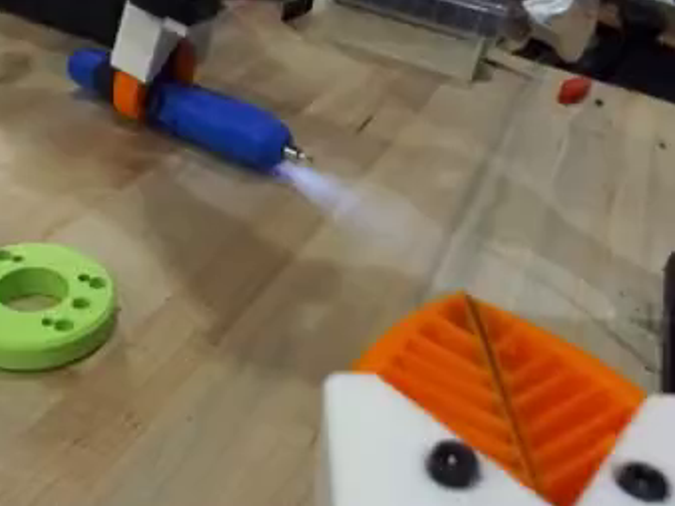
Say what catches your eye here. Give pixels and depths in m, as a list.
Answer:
- lime green disc [28, 303]: 0.395 m
- blue screwdriver [198, 112]: 0.561 m

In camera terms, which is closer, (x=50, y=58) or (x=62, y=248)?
(x=62, y=248)

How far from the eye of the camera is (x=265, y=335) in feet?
1.38

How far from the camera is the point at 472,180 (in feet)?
2.10

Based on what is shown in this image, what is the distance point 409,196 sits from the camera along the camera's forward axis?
594mm

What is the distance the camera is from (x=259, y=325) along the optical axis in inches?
16.80

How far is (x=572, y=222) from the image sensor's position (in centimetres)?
61.3

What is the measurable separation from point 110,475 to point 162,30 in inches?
13.58

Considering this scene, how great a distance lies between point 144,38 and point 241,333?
0.846 feet

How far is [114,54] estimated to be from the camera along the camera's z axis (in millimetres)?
554

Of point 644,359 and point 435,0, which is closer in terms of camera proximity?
point 644,359

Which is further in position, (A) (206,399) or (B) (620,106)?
(B) (620,106)

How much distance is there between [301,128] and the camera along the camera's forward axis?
2.164 feet

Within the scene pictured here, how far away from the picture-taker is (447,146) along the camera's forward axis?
688mm

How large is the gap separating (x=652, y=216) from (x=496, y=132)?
0.17m

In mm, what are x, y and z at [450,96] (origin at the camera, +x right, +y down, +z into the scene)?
(120, -166, 795)

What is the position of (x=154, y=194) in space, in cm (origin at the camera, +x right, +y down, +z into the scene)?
(-13.3, -4.2, 52.1)

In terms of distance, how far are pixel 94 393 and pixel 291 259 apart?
0.17m
